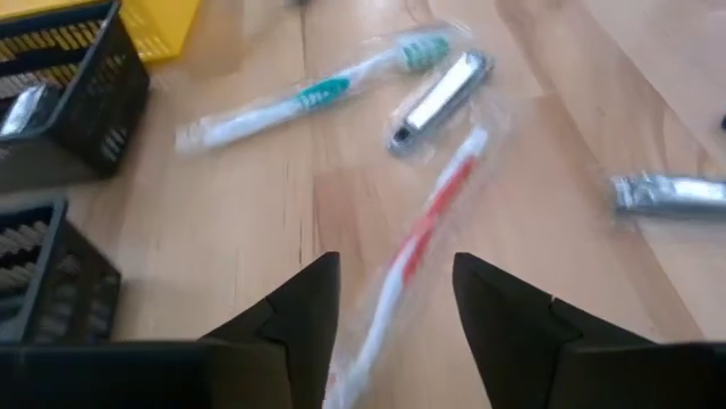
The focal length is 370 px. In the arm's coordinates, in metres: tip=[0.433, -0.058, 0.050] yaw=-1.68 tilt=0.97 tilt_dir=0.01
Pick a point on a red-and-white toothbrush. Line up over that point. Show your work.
Red-and-white toothbrush: pixel (420, 232)
Spot straight below the gripper: (413, 325)
Offset right in the image: about 0.007 m
Offset up in the image: about 0.042 m
Image right, in the arm's axes = (cos(yaw), sin(yaw)) = (cos(-1.68), sin(-1.68)) = (-0.109, -0.994)
Image up, in the arm's axes = (-sin(yaw), cos(yaw)) = (0.994, -0.109)
Move = offset right * image right + offset up * image up = 0.007 * (-0.109, -0.994) + 0.042 * (0.994, -0.109) = (0.041, -0.012) m
Target = tip + move = (0.433, -0.058) + (0.041, -0.012) = (0.474, -0.070) m
Length of the move = sqrt(0.041^2 + (-0.012)^2) = 0.043 m
Lined up to begin with (within 0.02 m)? 0.043 >= 0.02, so no
